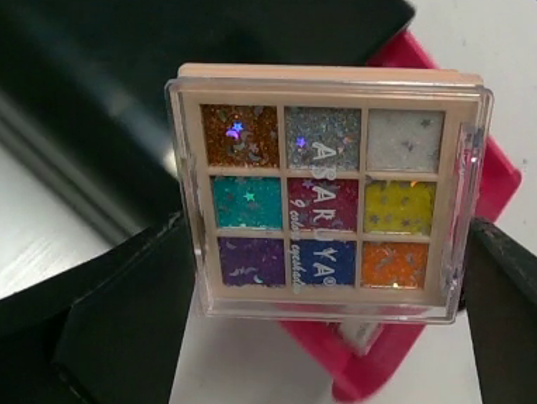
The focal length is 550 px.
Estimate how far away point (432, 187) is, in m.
0.133
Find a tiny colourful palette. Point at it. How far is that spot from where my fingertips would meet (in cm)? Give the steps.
Where the fingertips would meet: at (329, 226), depth ≈ 14.9 cm
Tiny colourful palette: at (329, 179), depth ≈ 13.2 cm
Ahead = object depth − fingertip depth = 13.2 − 14.9 = -1.7 cm
Right of the fingertips ≈ 0.1 cm
Down from the fingertips ≈ -1.3 cm
Distance = √(ahead² + right² + down²) = √((-1.7)² + 0.1² + (-1.3)²) = 2.1 cm
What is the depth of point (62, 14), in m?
0.230
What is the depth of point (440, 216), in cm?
13.7
